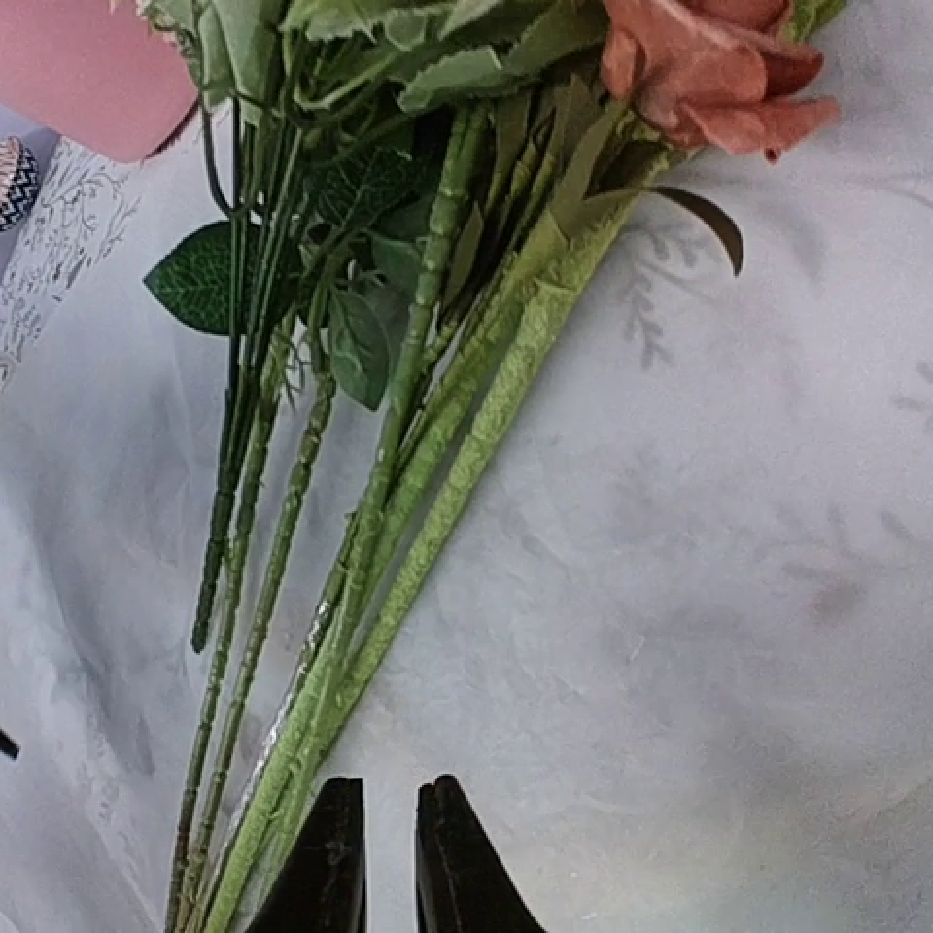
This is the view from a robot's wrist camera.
If you stood in front of the camera facing into its lens, which hand would be on the side of the paper at (694, 652): right or left?

left

Would shifting the gripper to the left, as the camera sees it, shrink its sideways misalignment with the pink vase at (76, 67)?

yes

Rotating the image by a full turn, which half holds the pink vase at (76, 67), left or right?

left

